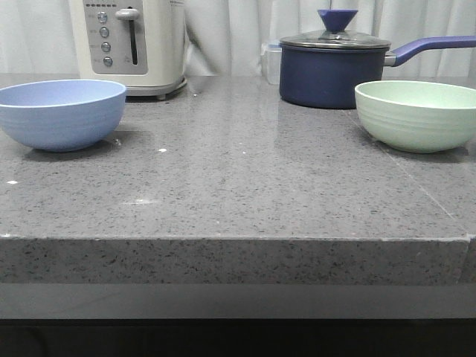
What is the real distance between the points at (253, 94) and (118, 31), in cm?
37.4
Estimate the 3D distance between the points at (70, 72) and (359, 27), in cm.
66.0
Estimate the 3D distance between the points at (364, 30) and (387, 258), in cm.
70.7
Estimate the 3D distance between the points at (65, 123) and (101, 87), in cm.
12.0
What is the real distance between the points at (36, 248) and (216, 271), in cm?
12.2
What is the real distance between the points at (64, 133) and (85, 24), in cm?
27.0
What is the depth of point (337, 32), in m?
0.564
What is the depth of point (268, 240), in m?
0.244
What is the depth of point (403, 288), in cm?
28.6
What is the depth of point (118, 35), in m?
0.538
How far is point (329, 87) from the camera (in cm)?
53.2
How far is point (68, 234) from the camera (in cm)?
24.5
